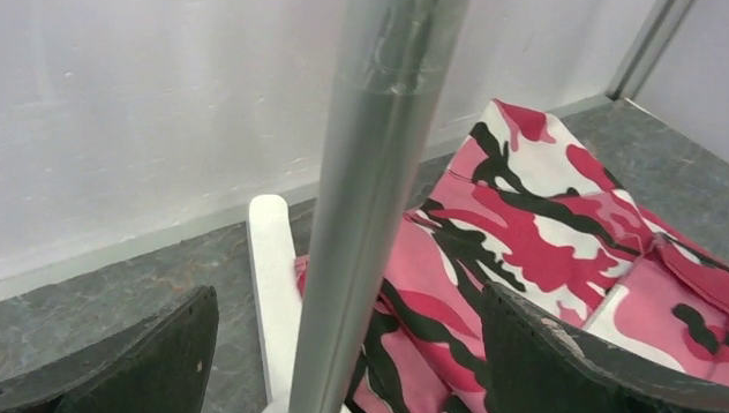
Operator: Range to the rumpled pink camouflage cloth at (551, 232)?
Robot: roughly 37.2 cm
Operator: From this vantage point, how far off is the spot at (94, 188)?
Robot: roughly 33.1 cm
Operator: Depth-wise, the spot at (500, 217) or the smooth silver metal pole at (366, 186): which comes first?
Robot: the smooth silver metal pole at (366, 186)
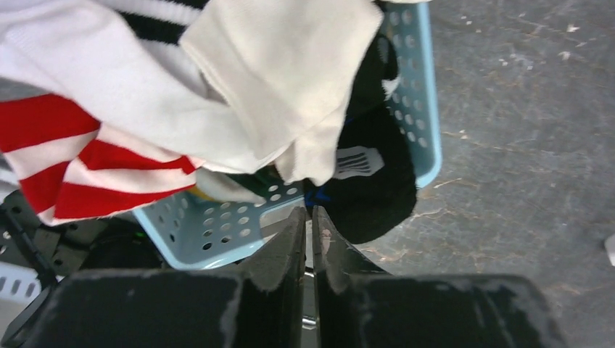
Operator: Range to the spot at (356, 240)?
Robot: roughly 21.7 cm
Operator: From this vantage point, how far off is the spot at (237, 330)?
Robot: roughly 3.1 cm
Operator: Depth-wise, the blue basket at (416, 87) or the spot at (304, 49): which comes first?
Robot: the spot at (304, 49)
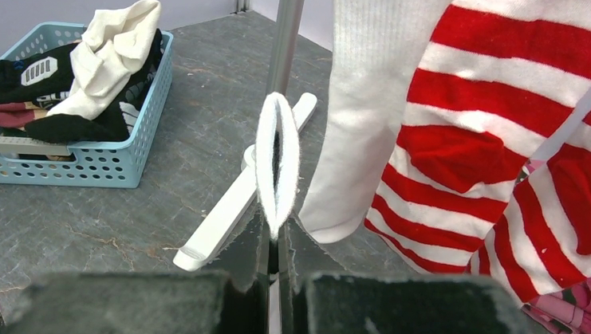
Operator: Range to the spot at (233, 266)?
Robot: roughly 7.8 cm
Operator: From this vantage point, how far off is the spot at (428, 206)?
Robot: roughly 23.0 cm
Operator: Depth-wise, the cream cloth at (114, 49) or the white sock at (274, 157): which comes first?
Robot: the white sock
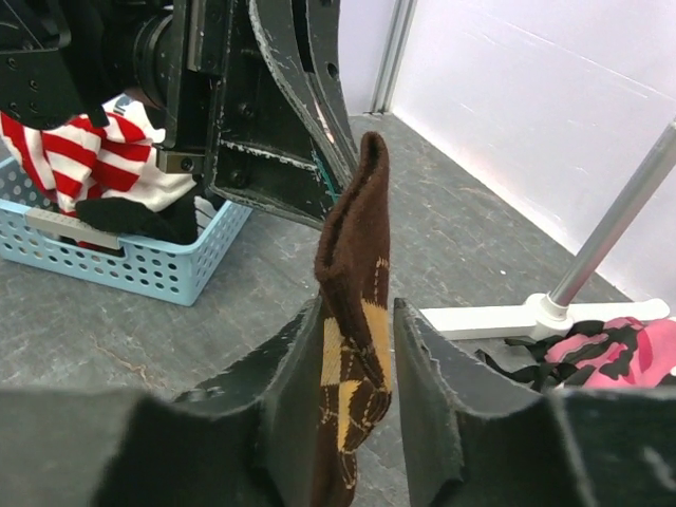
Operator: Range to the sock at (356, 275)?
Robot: roughly 13.4 cm
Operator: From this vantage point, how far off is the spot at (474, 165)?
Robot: roughly 81.6 cm
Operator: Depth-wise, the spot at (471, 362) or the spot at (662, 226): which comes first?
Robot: the spot at (471, 362)
